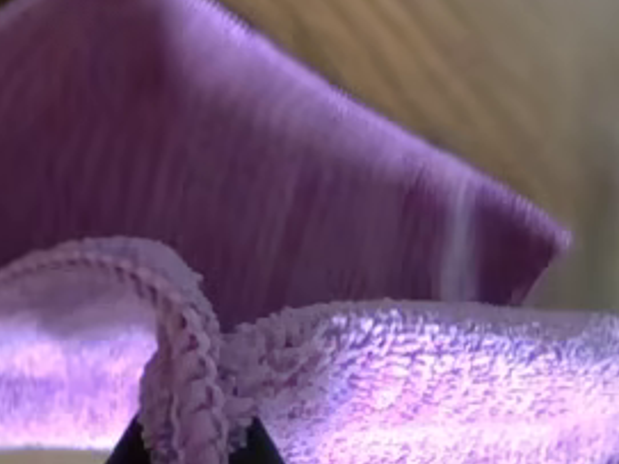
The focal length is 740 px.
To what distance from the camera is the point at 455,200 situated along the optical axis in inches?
12.67

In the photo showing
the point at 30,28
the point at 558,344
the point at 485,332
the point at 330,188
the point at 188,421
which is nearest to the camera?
the point at 188,421

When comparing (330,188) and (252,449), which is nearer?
(252,449)

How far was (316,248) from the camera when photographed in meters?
0.254

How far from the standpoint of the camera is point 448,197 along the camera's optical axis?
12.47 inches

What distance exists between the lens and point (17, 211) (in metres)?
0.164

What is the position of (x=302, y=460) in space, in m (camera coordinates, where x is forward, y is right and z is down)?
(0.161, -0.002, 0.047)

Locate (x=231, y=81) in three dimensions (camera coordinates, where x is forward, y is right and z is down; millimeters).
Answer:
(209, -22, -43)

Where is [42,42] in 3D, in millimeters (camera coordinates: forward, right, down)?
(161, -61, -43)

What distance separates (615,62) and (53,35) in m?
0.372

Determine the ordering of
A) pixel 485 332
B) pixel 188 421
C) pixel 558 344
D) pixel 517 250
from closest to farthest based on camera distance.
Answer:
pixel 188 421, pixel 485 332, pixel 558 344, pixel 517 250

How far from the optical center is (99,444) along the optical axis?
191 mm

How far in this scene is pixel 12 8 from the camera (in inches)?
6.08

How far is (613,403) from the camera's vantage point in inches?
10.37

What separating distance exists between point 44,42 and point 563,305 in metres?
0.359

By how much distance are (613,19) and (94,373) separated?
0.376m

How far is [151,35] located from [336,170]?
92 millimetres

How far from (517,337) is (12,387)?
0.133m

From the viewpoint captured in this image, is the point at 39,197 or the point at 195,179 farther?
the point at 195,179

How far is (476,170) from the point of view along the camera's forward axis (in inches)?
13.33

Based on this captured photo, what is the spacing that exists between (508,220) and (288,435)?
236mm

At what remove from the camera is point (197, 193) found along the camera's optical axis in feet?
0.681

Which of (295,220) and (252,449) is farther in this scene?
(295,220)
